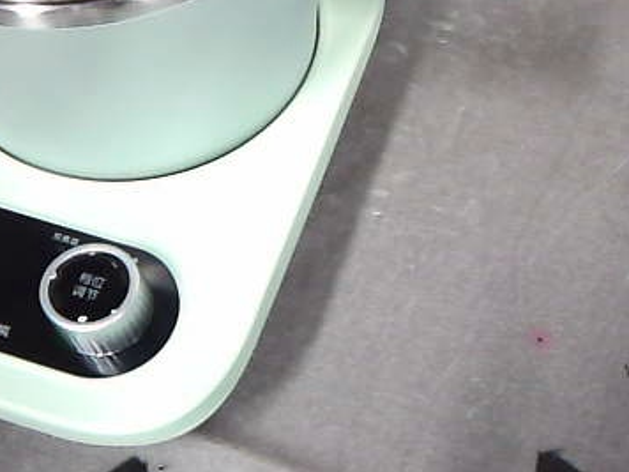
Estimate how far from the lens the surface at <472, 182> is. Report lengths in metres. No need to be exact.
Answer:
About 0.37 metres
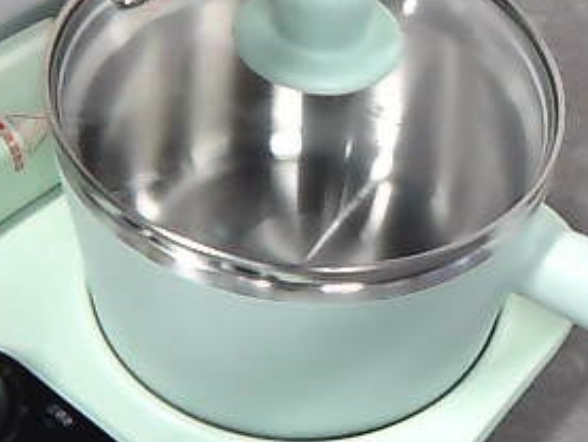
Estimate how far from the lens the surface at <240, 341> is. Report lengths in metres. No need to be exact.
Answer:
About 0.28 metres
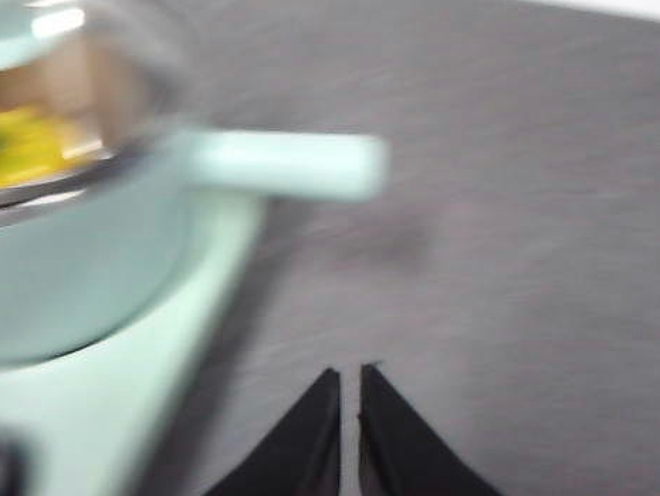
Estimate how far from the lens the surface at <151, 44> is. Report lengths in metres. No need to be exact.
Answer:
About 0.29 metres
